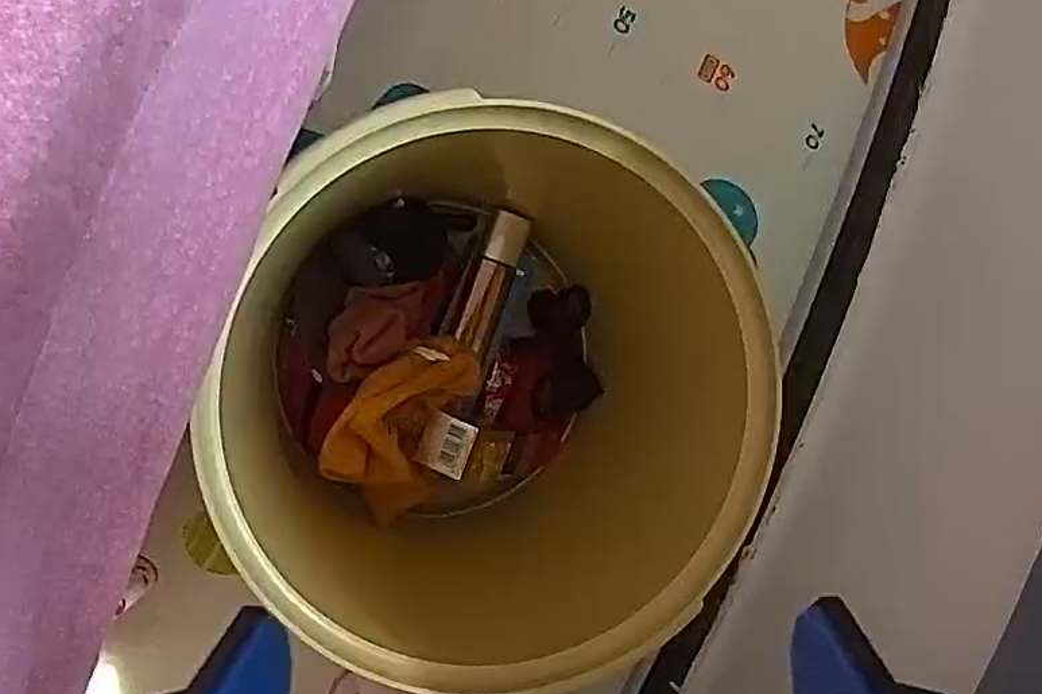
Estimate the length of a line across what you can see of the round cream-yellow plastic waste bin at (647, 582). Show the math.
Physical span ~ 28.8 cm
Edges: (389, 686), (603, 120)
Span in the image = sqrt((603 - 389)**2 + (686 - 120)**2) = 605 px
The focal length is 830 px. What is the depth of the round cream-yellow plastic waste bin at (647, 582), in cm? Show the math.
Depth = focal length * physical span / span in the image = 830 * 28.8 / 605 = 39.5 cm
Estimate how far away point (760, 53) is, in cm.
67.0
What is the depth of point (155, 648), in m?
0.608
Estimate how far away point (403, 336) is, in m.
0.524
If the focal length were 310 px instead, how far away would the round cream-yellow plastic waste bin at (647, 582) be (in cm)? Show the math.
Depth = focal length * physical span / span in the image = 310 * 28.8 / 605 = 14.8 cm
